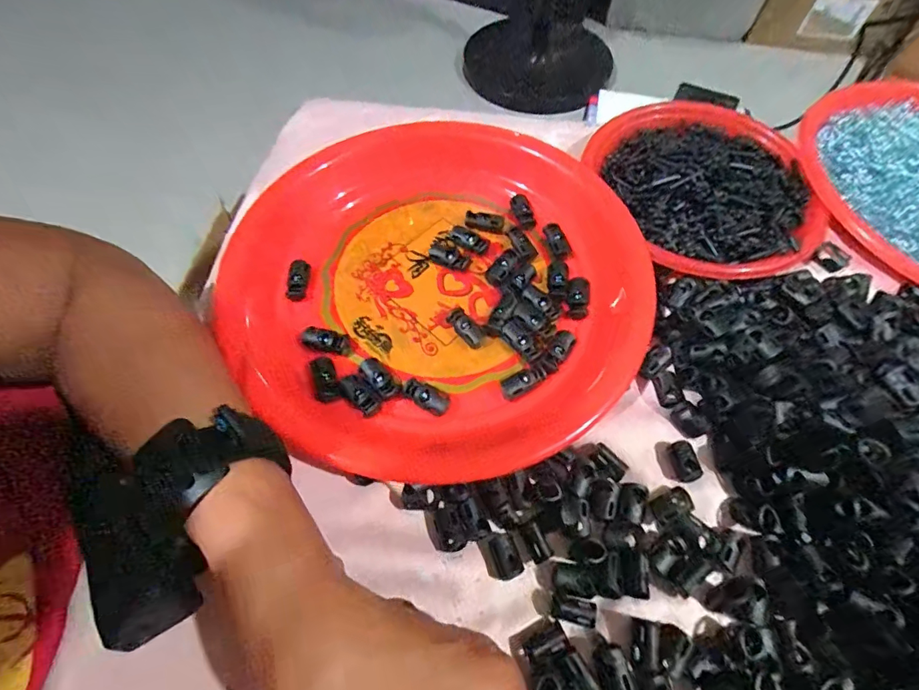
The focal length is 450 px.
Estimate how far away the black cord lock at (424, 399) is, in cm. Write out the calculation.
Opposite edges: (404, 385), (448, 408)
Physical size ≈ 2.9 cm
Size in pixels = sqrt((448 - 404)^2 + (408 - 385)^2) = 50 px
Depth = focal length * physical size / size in pixels = 450 * 2.9 / 50 = 26.1 cm
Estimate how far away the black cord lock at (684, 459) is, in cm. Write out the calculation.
Opposite edges: (676, 441), (692, 482)
Physical size ≈ 2.3 cm
Size in pixels = sqrt((692 - 676)^2 + (482 - 441)^2) = 44 px
Depth = focal length * physical size / size in pixels = 450 * 2.3 / 44 = 23.5 cm
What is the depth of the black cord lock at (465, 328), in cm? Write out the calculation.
Opposite edges: (450, 312), (482, 344)
Physical size ≈ 2.8 cm
Size in pixels = sqrt((482 - 450)^2 + (344 - 312)^2) = 45 px
Depth = focal length * physical size / size in pixels = 450 * 2.8 / 45 = 28.0 cm
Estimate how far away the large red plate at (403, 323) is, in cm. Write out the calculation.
Opposite edges: (206, 301), (655, 301)
Physical size ≈ 28.2 cm
Size in pixels = 655 - 206 = 449 px
Depth = focal length * physical size / size in pixels = 450 * 28.2 / 449 = 28.3 cm
